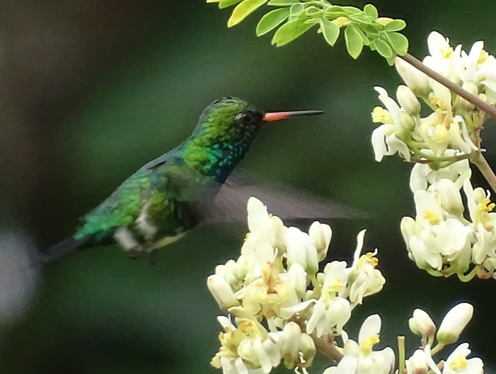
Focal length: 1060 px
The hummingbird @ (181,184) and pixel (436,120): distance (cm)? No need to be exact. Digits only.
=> 11
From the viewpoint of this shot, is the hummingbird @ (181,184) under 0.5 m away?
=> yes
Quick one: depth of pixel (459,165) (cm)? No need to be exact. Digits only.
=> 25
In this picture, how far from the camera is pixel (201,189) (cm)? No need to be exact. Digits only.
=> 32
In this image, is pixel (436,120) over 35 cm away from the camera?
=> no
